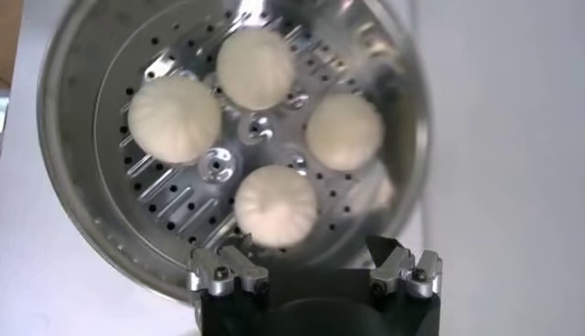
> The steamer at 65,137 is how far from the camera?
about 204 millimeters
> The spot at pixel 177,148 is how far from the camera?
about 250 millimeters
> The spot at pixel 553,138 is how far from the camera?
about 515 millimeters
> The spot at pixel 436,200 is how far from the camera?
about 470 millimeters
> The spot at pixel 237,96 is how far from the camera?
about 278 millimeters
